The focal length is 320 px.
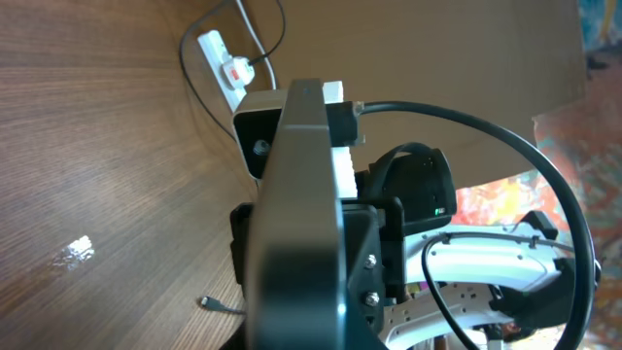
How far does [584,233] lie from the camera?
0.570ft

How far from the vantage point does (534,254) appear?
31.4 centimetres

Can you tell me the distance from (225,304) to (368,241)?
1.085 feet

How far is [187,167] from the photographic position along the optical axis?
412 millimetres

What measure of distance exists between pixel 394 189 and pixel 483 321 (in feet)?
0.897

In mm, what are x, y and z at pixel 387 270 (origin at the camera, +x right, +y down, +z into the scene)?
(45, 56, 185)

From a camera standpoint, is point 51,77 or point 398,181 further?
point 51,77

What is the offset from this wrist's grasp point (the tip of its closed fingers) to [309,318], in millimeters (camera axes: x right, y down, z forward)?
(1, -12, -48)

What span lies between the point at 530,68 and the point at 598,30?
1.776 meters

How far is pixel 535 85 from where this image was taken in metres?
0.853

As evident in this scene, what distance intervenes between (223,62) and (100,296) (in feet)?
1.366

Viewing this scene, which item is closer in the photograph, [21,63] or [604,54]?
[21,63]

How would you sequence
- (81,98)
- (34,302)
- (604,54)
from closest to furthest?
(34,302) → (81,98) → (604,54)

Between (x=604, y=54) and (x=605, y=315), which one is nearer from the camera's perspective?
(x=604, y=54)

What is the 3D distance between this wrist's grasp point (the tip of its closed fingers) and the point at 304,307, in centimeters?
5.0

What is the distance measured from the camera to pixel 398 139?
952mm

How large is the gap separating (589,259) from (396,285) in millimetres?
109

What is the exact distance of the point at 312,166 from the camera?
6.3 cm

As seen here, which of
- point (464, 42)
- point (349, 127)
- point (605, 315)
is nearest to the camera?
point (349, 127)

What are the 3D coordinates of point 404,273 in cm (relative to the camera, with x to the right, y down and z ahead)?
(5.5, 5.8, 18.6)

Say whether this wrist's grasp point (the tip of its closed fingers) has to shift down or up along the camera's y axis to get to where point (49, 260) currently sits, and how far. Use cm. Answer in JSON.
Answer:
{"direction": "down", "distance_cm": 2.8}

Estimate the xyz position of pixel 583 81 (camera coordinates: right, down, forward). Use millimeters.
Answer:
(730, -255, 837)

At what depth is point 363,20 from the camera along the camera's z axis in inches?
33.23

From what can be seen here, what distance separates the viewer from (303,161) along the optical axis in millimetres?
64

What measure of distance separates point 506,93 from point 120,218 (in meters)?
0.961

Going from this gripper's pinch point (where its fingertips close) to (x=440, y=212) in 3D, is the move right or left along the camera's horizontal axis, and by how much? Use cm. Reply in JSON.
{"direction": "right", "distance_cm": 10.1}

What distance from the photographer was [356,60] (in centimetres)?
88.5
